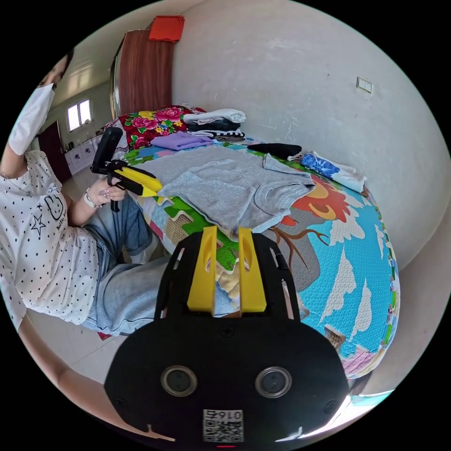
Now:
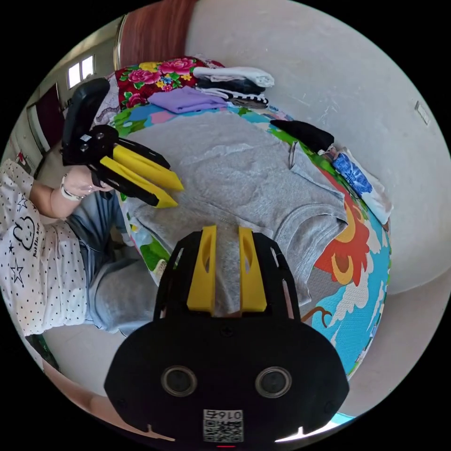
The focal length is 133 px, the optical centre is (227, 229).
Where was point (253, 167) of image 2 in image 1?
[236, 168]
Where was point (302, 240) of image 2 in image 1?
[277, 193]
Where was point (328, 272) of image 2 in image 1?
[308, 211]
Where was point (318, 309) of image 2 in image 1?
[309, 231]
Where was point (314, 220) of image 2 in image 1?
[284, 186]
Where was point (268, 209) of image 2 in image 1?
[248, 183]
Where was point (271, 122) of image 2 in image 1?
[248, 147]
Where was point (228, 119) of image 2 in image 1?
[216, 149]
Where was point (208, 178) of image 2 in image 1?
[207, 174]
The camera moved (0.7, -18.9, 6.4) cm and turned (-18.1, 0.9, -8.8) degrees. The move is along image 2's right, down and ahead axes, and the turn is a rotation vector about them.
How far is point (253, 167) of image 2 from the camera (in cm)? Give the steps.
Match in image 1: (236, 168)
Lens distortion: small
Corrected for the turn = (236, 168) rotated by (18.1, -0.9, 8.8) degrees = (251, 109)
Shift in y = 109 − 167 = -58 px
Pixels from centre = 109 − 229 = -120 px
Depth = (focal length × move down − pixels from centre × move ahead) / shift = (133 × (-18.9) − (-120) × 6.4) / (-58) = (-2513.7 − (-768)) / (-58) = -1745.7 / (-58) = 30.1 cm
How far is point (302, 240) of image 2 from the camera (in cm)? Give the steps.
Match in image 1: (277, 193)
Lens distortion: too large to triangulate
Estimated depth ≈ 22.1 cm
